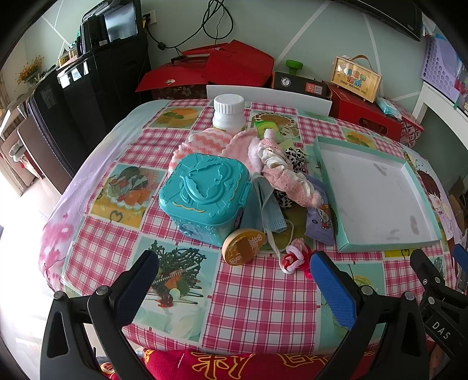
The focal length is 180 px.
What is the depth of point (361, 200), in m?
0.26
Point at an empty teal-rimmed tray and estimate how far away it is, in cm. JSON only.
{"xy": [328, 175], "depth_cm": 25.4}
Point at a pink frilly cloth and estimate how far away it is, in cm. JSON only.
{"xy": [288, 178], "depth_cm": 18.0}
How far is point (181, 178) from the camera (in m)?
0.18
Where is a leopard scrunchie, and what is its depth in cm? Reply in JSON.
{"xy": [295, 155], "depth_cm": 24.3}
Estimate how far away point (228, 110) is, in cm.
25.6
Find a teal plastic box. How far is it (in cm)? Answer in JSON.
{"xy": [205, 194], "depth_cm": 16.2}
